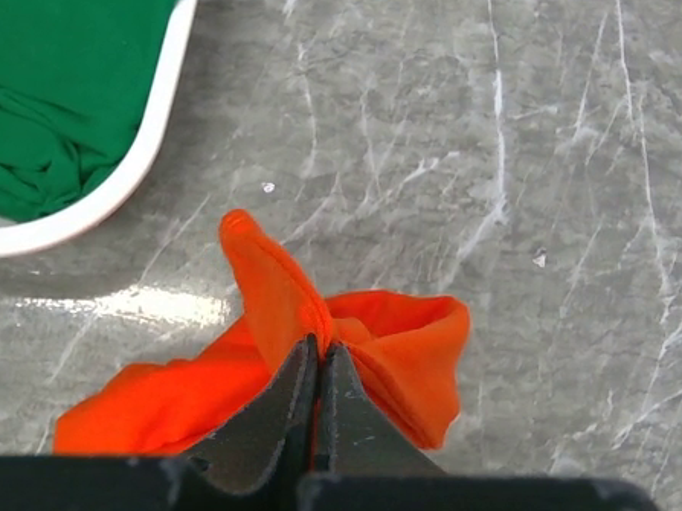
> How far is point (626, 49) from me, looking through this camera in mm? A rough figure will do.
420 millimeters
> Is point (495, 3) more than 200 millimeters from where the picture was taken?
yes
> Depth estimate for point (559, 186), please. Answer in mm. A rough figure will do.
391 millimeters
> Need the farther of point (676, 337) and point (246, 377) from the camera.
point (676, 337)
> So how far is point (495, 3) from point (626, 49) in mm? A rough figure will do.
101 millimeters
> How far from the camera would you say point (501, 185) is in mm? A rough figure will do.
383 millimeters
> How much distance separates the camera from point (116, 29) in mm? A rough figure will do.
272 millimeters
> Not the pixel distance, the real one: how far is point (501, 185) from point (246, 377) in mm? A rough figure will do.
204 millimeters
